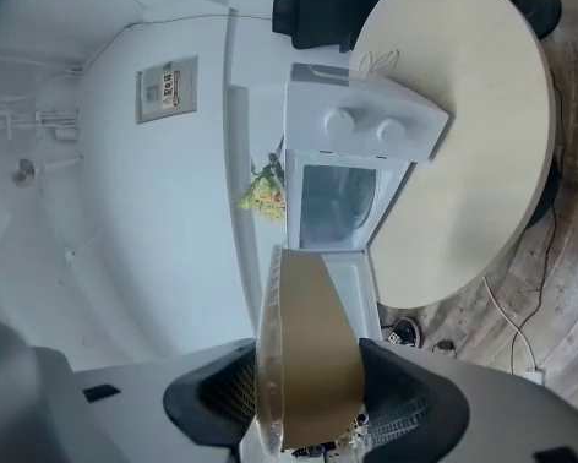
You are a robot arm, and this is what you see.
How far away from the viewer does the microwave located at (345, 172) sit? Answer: approximately 598mm
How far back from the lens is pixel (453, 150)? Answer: approximately 213mm
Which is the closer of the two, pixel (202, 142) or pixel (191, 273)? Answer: pixel (202, 142)
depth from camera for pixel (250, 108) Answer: approximately 1330mm
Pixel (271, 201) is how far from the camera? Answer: approximately 400mm
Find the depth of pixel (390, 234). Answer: approximately 428mm
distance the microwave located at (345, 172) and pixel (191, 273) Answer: approximately 1748mm
